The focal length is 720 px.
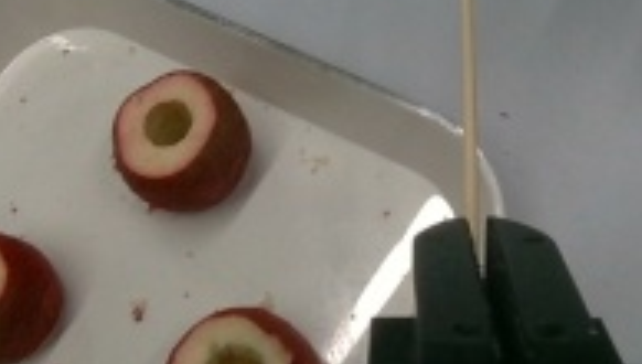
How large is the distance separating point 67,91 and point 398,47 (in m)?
0.087

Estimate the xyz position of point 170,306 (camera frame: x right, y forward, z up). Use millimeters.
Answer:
(-34, 167, -29)

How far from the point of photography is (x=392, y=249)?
16.3cm

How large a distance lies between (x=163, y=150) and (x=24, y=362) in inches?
2.29

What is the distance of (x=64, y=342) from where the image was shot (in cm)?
16.8

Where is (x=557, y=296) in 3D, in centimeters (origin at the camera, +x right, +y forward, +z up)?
(2.7, 7.9, -1.3)

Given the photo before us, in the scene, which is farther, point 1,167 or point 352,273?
point 1,167

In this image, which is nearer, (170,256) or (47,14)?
(170,256)

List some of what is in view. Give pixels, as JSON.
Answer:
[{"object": "thin wooden skewer", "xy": [464, 24]}]

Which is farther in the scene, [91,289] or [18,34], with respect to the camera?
[18,34]

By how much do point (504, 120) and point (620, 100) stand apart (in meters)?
0.029

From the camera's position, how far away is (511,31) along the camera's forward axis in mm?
185

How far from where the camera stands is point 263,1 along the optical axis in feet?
0.665

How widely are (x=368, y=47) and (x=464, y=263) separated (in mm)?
111

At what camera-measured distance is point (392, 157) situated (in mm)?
171

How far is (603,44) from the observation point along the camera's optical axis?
0.178 m

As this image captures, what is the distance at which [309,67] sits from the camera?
169 millimetres

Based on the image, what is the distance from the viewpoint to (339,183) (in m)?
0.172
